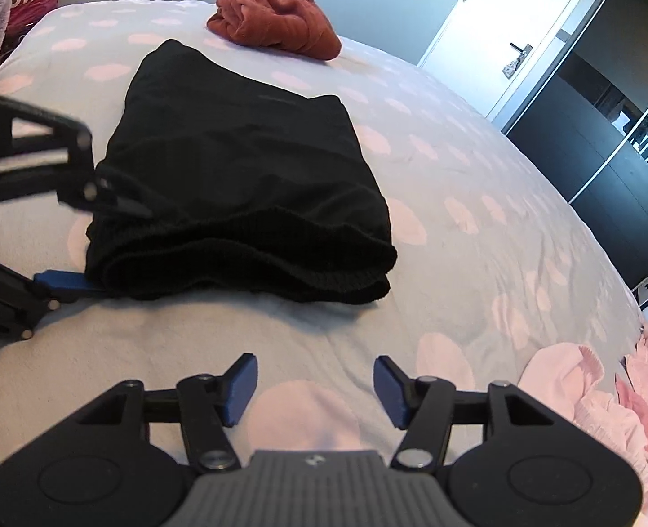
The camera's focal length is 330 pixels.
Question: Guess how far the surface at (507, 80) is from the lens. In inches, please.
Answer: Roughly 77 in.

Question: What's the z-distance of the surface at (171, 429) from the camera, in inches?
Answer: Roughly 5 in.

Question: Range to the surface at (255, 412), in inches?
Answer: Roughly 6 in.

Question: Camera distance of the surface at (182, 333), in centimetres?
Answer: Roughly 17 cm.

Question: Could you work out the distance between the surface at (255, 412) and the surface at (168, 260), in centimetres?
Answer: Roughly 9 cm.

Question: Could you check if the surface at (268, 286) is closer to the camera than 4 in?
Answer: No.

